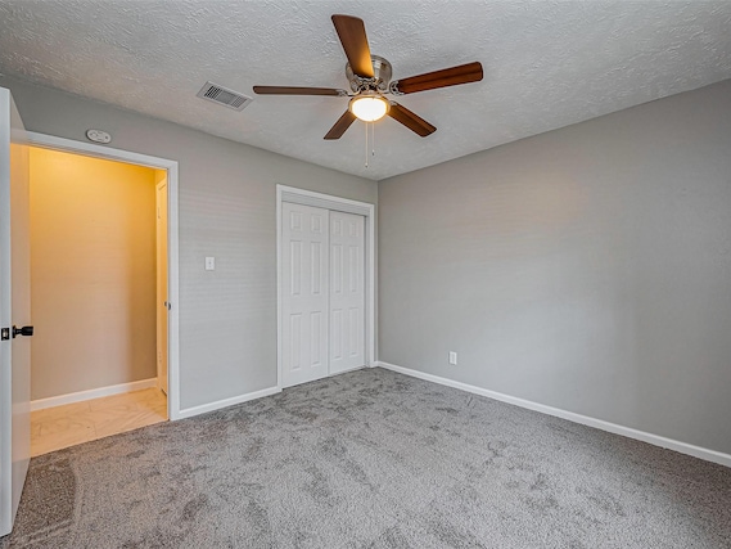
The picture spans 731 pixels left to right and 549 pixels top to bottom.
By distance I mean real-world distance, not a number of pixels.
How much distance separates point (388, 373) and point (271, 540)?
2654mm

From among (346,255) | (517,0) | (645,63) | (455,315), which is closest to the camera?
(517,0)

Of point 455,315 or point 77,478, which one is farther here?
point 455,315

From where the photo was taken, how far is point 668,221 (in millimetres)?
2314

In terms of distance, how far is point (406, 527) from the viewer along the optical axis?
5.46 ft

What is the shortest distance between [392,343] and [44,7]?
12.6 feet

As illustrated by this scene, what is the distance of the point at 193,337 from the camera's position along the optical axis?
9.90 ft

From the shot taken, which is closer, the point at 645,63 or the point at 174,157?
the point at 645,63

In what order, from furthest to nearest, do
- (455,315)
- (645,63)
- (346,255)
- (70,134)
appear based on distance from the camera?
(346,255) → (455,315) → (70,134) → (645,63)

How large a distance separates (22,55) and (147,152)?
816 mm

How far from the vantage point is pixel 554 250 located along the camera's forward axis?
9.47ft

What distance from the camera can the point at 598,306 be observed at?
264cm

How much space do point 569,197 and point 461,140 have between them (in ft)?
3.40

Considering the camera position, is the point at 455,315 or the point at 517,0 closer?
the point at 517,0

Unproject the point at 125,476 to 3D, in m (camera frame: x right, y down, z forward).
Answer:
(-1.41, 1.19, 2.15)

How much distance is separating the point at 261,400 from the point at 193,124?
2.47 m

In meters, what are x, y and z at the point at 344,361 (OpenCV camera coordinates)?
(-0.24, 1.07, 4.32)

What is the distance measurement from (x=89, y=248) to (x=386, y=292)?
3.10 metres

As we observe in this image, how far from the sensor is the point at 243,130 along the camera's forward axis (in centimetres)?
301

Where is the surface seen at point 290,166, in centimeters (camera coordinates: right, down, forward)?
(-76, -111, 367)

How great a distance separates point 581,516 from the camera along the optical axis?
1.70 meters

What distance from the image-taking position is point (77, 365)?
3468 mm

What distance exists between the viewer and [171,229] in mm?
2921
